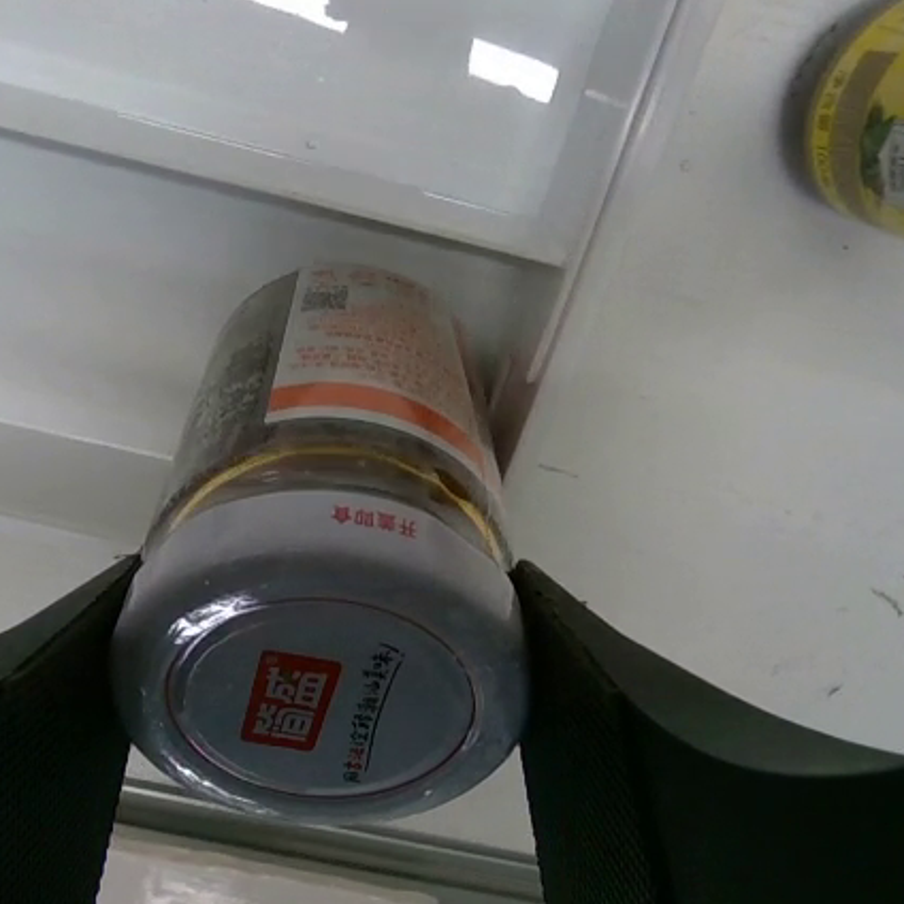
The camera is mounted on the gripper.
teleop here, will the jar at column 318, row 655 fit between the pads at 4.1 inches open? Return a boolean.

true

